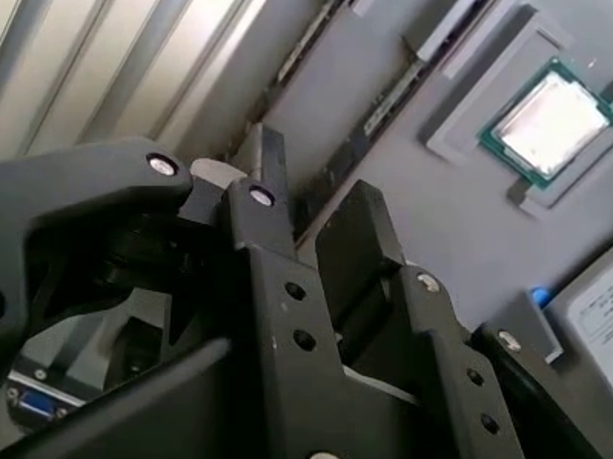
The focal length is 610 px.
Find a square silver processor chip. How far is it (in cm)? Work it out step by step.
Location: (555, 120)
Opposite edges: (517, 160), (587, 91)
Apparent size = sqrt((587 - 517)^2 + (160 - 91)^2) = 98 px
Actual size ≈ 3.3 cm
Depth = focal length * actual size / apparent size = 610 * 3.3 / 98 = 20.5 cm
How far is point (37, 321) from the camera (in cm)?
8.8
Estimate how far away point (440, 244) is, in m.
0.255
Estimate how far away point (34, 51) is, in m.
0.220
